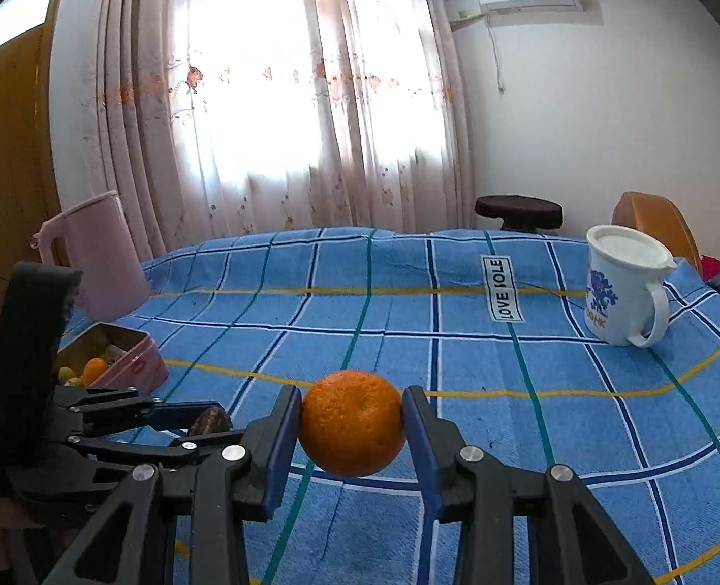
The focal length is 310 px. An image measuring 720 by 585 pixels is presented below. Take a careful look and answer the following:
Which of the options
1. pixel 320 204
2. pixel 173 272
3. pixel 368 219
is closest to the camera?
pixel 173 272

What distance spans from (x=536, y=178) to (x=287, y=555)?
8.224 ft

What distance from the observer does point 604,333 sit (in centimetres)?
23.5

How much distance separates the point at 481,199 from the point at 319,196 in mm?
1125

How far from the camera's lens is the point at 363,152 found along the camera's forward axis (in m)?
1.490

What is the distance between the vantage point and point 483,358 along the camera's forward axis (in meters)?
0.245

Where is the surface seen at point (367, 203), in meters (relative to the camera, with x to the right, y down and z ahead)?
(0.039, -0.466, 1.591)

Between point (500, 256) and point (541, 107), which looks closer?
point (500, 256)

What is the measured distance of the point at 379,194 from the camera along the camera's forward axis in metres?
1.665

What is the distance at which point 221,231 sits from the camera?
3.648 ft

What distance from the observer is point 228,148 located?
1.053 meters

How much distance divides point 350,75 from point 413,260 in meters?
1.424

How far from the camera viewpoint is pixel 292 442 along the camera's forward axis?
0.093 metres

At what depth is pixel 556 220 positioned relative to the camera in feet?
5.313

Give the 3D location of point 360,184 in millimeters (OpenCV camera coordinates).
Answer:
(3, -550, 1519)

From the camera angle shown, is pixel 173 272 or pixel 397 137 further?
pixel 397 137

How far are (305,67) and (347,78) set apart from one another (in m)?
0.244

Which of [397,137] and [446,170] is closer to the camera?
[397,137]

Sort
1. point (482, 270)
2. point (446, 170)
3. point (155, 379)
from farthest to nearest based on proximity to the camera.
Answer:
point (446, 170)
point (482, 270)
point (155, 379)

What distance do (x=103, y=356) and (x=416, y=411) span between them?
1.333 feet

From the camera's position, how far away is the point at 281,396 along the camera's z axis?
106mm

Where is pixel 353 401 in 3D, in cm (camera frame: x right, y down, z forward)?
(-0.2, 4.1, 11.3)

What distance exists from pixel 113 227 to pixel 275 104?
1017mm
